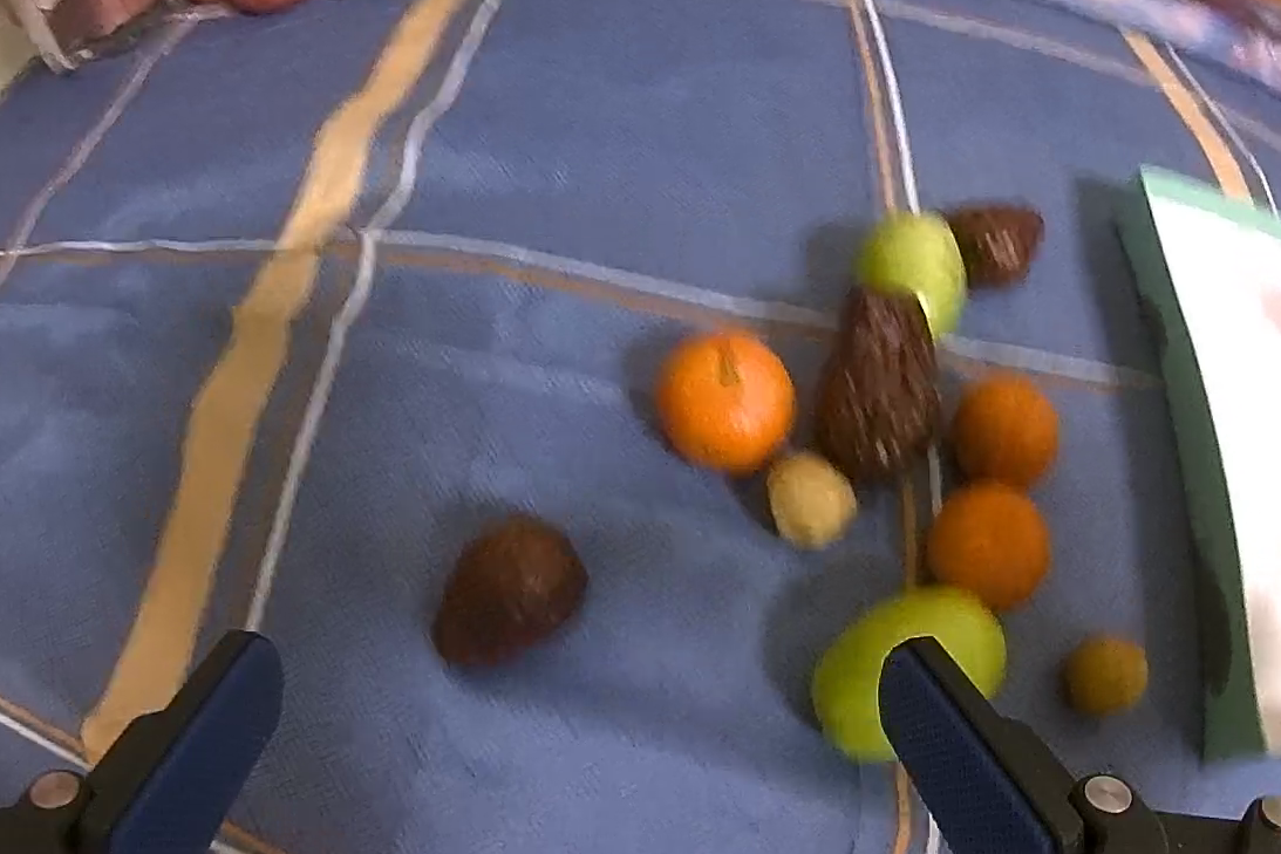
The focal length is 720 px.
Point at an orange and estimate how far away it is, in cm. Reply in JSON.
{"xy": [722, 396], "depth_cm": 19.0}
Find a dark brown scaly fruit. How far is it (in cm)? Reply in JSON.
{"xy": [519, 581], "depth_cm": 17.2}
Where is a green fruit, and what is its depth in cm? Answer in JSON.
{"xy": [911, 253], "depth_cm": 20.1}
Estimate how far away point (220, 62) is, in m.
0.353
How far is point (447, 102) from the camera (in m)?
0.298
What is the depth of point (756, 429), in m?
0.191
